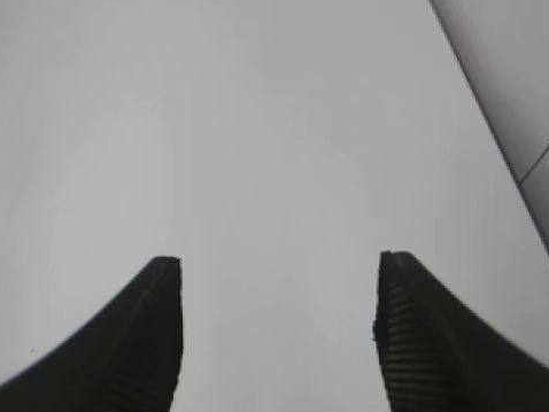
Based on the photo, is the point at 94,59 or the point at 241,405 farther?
the point at 94,59

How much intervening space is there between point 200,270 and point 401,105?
24.2 cm

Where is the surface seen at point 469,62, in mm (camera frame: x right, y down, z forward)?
(201, -149, 574)

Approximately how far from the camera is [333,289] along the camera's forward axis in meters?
0.40

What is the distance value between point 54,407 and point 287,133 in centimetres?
41.7

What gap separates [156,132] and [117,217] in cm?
8.5

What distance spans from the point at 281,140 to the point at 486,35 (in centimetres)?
23.6

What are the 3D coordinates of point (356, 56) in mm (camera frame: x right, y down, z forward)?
(79, -144, 537)

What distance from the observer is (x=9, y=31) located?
51.0 cm

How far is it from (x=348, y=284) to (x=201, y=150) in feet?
0.52

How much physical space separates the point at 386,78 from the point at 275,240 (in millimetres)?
208

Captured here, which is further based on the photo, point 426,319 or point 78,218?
point 78,218

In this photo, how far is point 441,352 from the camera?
8.3cm

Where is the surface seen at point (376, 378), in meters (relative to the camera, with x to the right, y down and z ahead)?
(0.066, 0.112, 0.374)

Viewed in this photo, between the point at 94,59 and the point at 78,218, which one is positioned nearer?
the point at 78,218

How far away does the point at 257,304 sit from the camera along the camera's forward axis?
1.287 feet

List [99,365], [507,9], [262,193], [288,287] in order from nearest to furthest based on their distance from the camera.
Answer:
[99,365] → [288,287] → [262,193] → [507,9]

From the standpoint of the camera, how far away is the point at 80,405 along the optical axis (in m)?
0.07

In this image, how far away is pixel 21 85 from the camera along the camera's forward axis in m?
0.48

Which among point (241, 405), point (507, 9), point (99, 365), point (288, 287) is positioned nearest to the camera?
point (99, 365)

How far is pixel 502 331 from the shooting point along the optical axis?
40.0 centimetres

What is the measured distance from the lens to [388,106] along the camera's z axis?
50.6 centimetres

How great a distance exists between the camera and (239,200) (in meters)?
0.44
